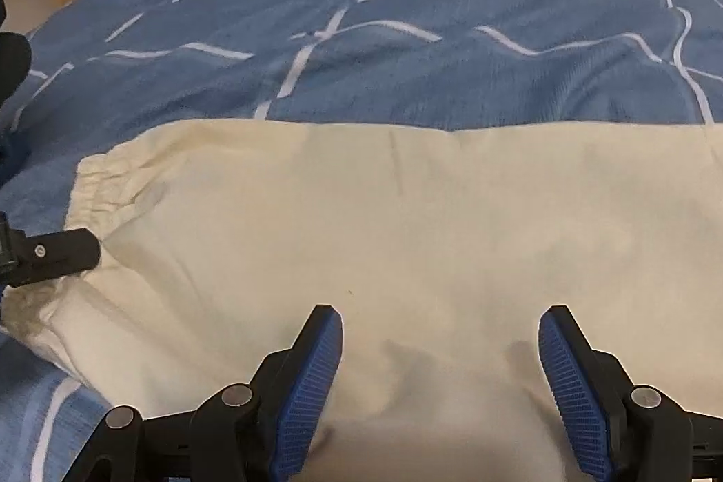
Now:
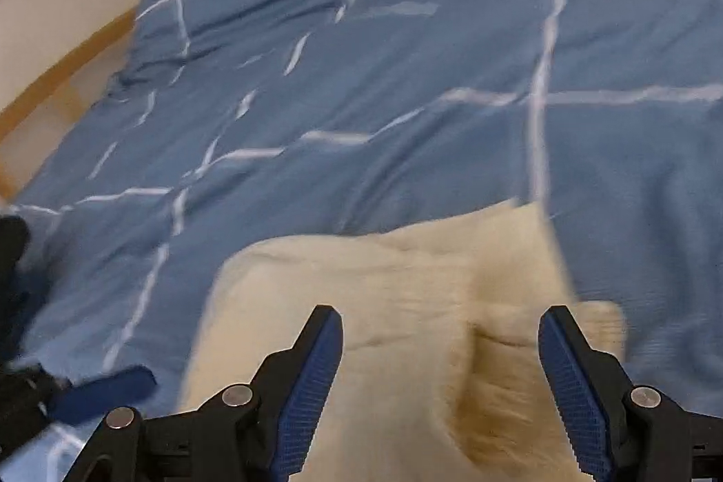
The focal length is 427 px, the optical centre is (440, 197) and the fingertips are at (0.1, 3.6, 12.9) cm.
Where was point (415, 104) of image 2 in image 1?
[582, 37]
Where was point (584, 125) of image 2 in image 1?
out of view
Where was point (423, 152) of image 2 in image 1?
[609, 74]
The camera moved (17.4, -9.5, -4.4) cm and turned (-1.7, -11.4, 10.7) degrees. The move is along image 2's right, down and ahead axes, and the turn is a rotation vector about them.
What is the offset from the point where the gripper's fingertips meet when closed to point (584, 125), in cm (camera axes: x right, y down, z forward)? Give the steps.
Same point in image 1: out of view, so can't triangulate
Depth by eye ≈ 28.9 cm
Right of the camera ≈ 10.3 cm
Down from the camera ≈ -5.1 cm
From the fingertips = (right, down, depth) - fingertips = (10.3, -5.1, 28.9) - (0.1, 3.6, 12.9) = (10.2, -8.7, 16.0) cm
Is that point where the fingertips would close? no
